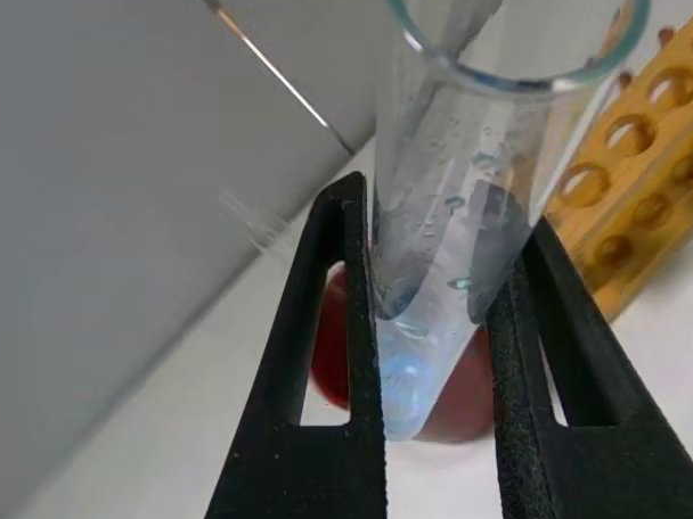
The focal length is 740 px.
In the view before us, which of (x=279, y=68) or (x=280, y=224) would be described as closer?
(x=279, y=68)

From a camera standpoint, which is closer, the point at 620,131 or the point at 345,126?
the point at 620,131

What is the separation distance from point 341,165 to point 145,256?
0.494ft

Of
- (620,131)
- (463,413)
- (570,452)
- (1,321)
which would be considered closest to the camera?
(570,452)

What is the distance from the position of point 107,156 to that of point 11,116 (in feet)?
0.189

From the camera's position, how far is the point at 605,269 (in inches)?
14.91

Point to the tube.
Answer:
(502, 49)

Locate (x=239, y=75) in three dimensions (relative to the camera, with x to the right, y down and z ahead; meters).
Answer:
(-0.064, -0.111, 0.440)

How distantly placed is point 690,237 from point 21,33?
1.160ft

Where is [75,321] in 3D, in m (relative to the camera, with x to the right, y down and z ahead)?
(-0.174, 0.039, 0.479)

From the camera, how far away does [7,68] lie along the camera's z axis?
1.204ft

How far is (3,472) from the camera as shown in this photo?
0.518 meters

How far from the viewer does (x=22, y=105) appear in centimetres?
38.1

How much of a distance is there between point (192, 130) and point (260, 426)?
382 mm

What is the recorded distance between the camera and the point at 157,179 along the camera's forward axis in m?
0.451

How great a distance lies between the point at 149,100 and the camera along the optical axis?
0.418 meters

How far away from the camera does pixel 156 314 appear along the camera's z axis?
0.512 meters

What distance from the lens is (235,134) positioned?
46.2cm
